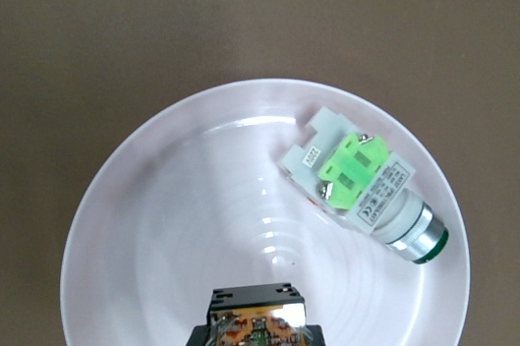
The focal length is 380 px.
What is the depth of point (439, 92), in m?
0.20
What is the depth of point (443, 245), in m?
0.17
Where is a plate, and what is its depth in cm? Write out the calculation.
Position in the image: (192, 210)
Opposite edges: (68, 238), (464, 230)
Size in the image = √((464 - 68)² + (238 - 230)²) = 396 px
Actual size ≈ 17.7 cm
Depth = focal length × actual size / size in the image = 380 × 17.7 / 396 = 17.0 cm
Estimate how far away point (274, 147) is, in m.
0.18
